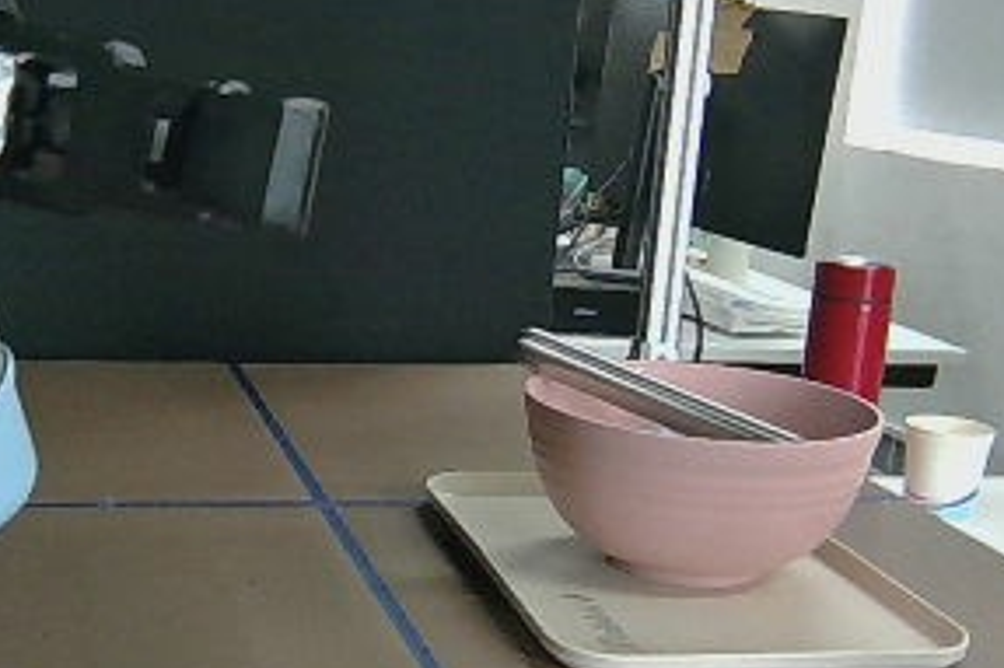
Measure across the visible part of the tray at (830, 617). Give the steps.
True span ≈ 25.3 cm
Opposite edges: (480, 557), (951, 661)
Span in the image = √((951 - 480)² + (661 - 557)²) = 482 px
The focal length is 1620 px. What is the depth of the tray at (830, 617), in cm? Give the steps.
Distance = focal length · true span / span in the image = 1620 · 25.3 / 482 = 85.0 cm
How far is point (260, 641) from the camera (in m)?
0.783
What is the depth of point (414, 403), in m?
1.284
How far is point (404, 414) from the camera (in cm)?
124.4
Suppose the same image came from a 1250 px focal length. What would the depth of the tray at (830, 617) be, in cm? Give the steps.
Distance = focal length · true span / span in the image = 1250 · 25.3 / 482 = 65.6 cm
